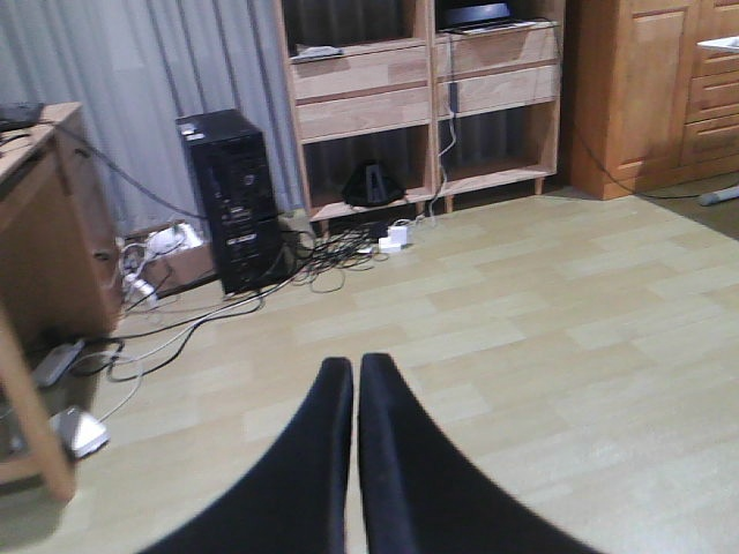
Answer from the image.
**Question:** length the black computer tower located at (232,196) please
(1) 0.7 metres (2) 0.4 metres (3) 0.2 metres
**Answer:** 1

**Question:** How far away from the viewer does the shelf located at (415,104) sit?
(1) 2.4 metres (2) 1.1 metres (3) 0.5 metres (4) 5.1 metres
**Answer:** 1

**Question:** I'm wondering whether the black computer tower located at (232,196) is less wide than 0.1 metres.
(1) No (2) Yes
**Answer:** 1

